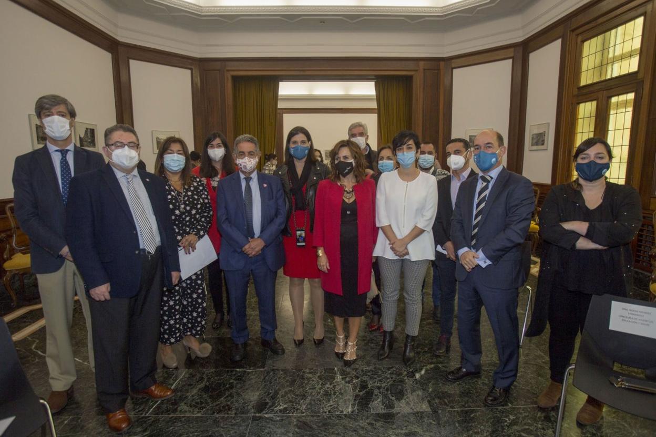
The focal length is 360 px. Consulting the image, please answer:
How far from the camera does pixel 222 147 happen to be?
308 cm

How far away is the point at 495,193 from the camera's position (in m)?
2.16

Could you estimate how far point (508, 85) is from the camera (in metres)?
6.85

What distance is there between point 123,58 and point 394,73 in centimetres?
523

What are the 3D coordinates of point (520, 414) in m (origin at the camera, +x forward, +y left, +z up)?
(2.12, -1.14, -1.16)

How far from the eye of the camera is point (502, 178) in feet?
7.08

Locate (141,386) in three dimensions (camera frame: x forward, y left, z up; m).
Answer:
(2.24, 1.17, -1.05)

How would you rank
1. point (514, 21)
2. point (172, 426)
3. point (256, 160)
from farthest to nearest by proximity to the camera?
point (514, 21)
point (256, 160)
point (172, 426)

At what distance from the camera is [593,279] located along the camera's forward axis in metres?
2.00

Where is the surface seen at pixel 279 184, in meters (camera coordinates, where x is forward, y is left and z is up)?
(2.74, 0.37, 0.26)

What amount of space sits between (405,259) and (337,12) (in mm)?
5605

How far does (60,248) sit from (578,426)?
3.11 m

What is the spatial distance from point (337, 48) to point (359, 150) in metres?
5.72

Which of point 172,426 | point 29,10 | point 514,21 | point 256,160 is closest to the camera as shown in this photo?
point 172,426

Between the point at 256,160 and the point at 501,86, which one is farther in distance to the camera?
the point at 501,86

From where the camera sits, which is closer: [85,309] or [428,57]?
[85,309]

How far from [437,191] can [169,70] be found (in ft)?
21.3

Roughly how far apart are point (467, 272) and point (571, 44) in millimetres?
5143

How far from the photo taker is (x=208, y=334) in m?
3.24

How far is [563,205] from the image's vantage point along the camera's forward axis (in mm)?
2109

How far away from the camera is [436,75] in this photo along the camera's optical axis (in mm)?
7602

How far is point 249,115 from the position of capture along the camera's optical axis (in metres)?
8.34

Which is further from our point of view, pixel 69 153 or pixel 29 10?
pixel 29 10
